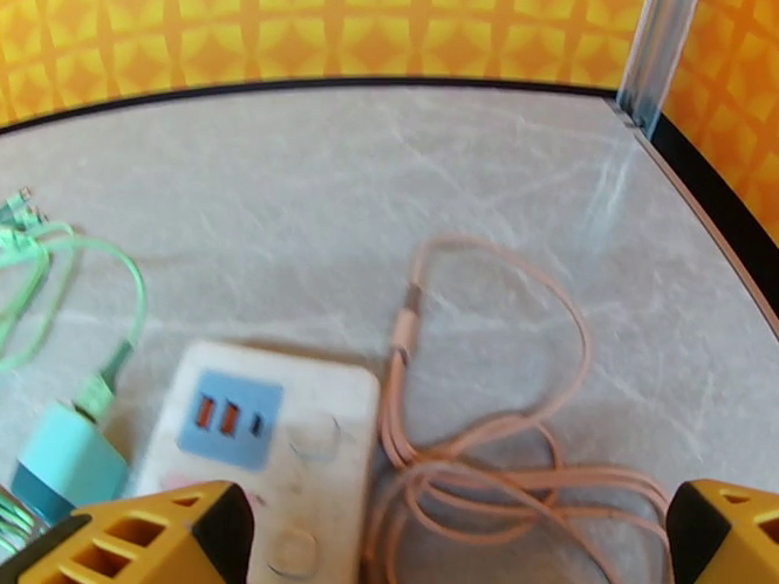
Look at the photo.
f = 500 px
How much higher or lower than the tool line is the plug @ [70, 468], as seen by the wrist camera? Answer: down 2.9 centimeters
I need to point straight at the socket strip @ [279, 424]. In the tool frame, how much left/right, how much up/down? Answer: left 6.2 centimeters / down 3.3 centimeters
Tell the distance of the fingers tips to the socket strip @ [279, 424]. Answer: 8.6 centimeters
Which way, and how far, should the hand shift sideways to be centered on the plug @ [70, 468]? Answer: left 13.3 centimeters
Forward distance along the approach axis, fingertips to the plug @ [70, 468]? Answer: 0.8 centimeters
